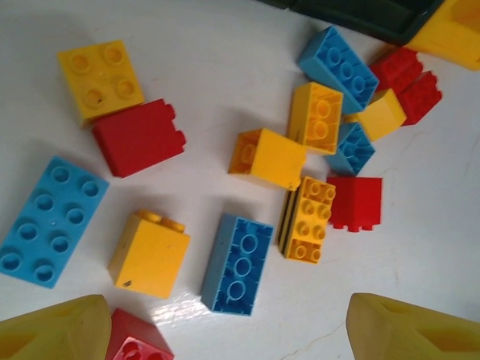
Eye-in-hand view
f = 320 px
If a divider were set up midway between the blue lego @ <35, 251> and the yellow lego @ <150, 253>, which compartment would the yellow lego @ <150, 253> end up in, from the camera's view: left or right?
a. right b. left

a.

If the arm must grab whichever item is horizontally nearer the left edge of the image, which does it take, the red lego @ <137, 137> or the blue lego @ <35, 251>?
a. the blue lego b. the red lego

a.

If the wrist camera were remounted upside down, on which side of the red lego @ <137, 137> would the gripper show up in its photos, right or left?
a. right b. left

b.

